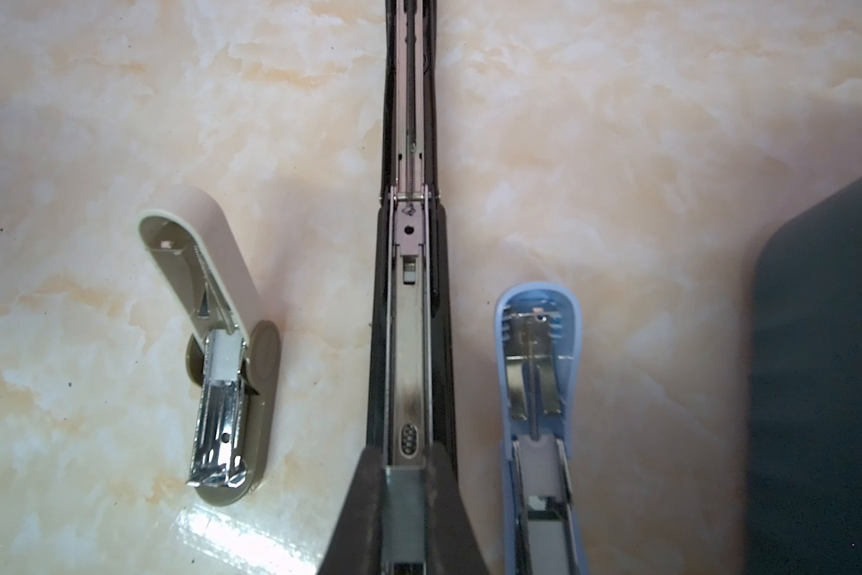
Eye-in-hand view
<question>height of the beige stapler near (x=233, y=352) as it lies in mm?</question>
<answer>69 mm.</answer>
